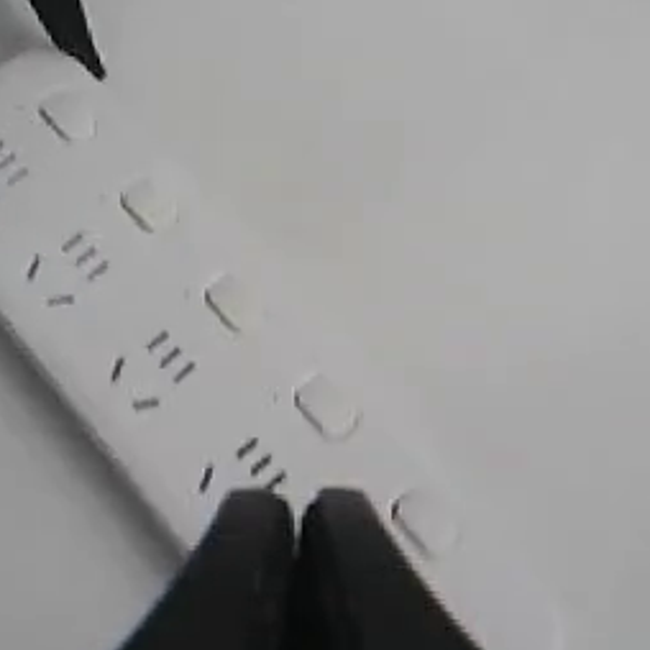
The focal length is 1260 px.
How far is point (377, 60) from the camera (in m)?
0.457
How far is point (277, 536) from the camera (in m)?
0.104
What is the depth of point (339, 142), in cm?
44.2
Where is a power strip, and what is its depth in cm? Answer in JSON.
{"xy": [118, 280], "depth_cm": 38.1}
